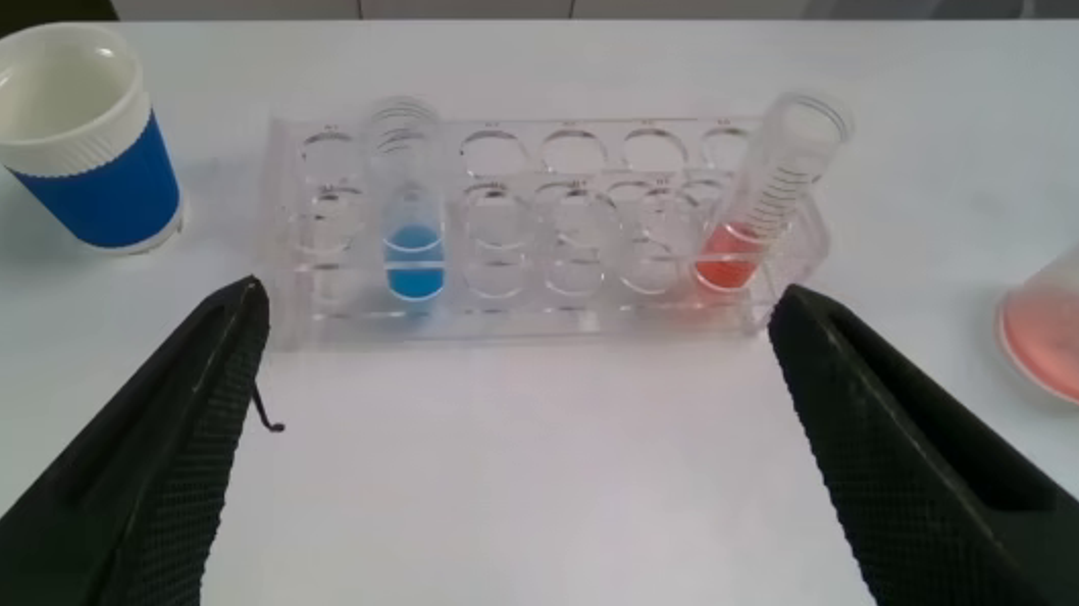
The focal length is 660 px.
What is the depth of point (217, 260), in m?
0.35
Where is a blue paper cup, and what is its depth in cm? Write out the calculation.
Position in the image: (49, 103)
Endpoints: (31, 189), (140, 73)
Apparent span = sqrt((140 - 31)**2 + (189 - 73)**2) = 159 px
Real span ~ 7.1 cm
Distance = focal length * real span / apparent span = 660 * 7.1 / 159 = 29.5 cm
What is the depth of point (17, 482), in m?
0.29
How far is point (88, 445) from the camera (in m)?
0.08
